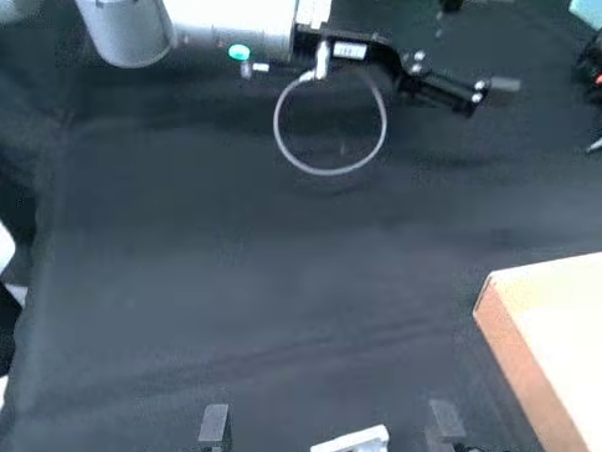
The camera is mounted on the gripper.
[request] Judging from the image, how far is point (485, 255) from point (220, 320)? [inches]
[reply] 7.3
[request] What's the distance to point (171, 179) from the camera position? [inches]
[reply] 15.4
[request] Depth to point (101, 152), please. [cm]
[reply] 41.4
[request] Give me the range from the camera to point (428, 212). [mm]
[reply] 368
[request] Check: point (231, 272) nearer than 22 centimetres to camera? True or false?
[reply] False
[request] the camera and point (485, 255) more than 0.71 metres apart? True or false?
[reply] False
